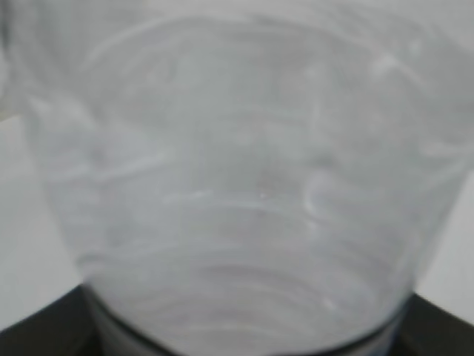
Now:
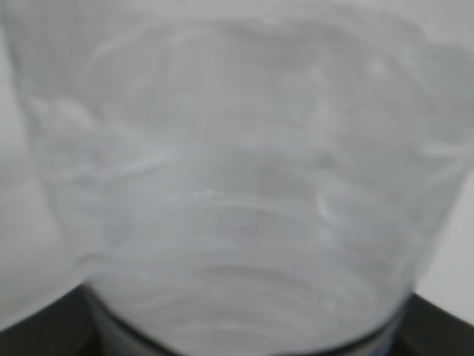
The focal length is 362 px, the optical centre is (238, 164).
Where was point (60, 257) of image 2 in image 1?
[4, 282]
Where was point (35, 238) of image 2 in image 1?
out of view
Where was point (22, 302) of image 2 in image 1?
out of view
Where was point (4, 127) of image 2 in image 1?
out of view
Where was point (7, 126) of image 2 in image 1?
out of view
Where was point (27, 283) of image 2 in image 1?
out of view
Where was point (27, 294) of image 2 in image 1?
out of view
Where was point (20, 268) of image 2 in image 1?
out of view
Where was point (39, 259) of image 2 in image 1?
out of view
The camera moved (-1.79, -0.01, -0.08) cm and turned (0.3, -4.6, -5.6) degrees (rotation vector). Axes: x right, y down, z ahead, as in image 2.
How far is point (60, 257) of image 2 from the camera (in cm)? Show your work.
Same point in image 1: (4, 282)
Lens distortion: small
Without the rotation = (4, 282) rotated by (-0.3, 4.6, 5.6) degrees = (33, 257)
Shift in x = 33 - 60 = -27 px
Pixels from centre = 33 - 238 = -205 px
Depth = (focal length * move right - pixels from centre * move ahead) / shift = (362 * (-1.79) - (-205) * (-0.08)) / (-27) = (-647.98 - 16.4) / (-27) = -664.38 / (-27) = 24.6 cm
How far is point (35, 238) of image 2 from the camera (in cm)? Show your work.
Same point in image 1: out of view, so can't triangulate
Depth: about 25.7 cm
